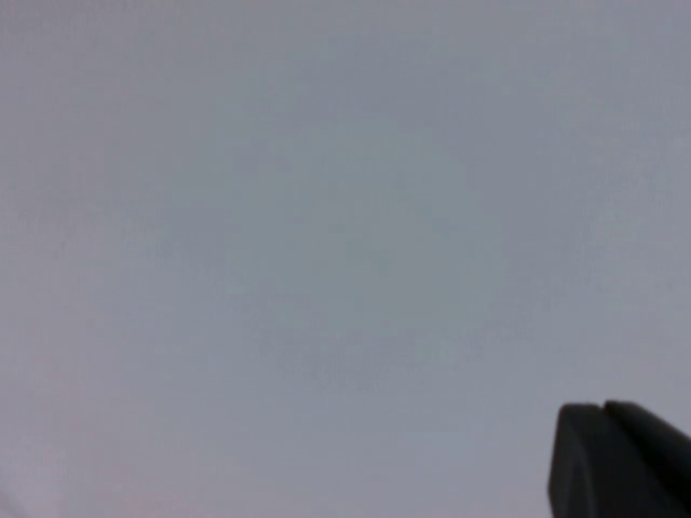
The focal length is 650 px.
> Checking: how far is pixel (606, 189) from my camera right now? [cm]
34.8 cm.
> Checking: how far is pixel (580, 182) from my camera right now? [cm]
35.0 cm.
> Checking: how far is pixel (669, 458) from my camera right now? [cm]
9.5 cm.
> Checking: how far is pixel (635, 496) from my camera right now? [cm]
8.4 cm.
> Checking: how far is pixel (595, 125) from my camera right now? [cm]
34.0 cm.
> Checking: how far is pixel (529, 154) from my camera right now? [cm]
35.2 cm.
